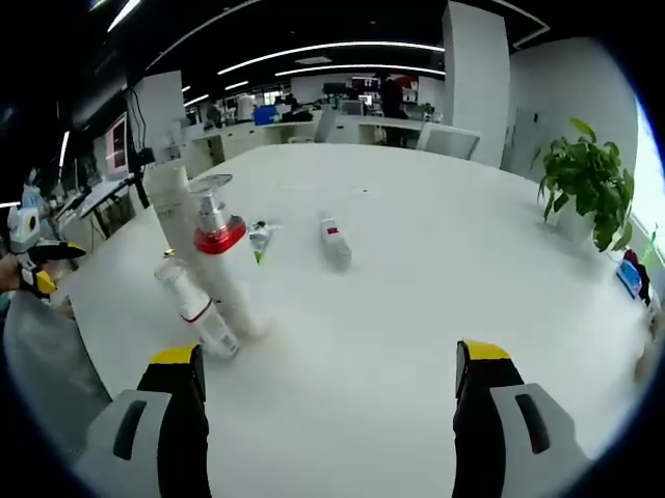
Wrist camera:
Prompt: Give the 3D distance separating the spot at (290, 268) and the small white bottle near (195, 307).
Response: Around 17.4cm, point to point.

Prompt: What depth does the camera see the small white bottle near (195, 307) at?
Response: I'd say 14.2cm.

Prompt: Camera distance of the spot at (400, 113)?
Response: The depth is 293.2cm.

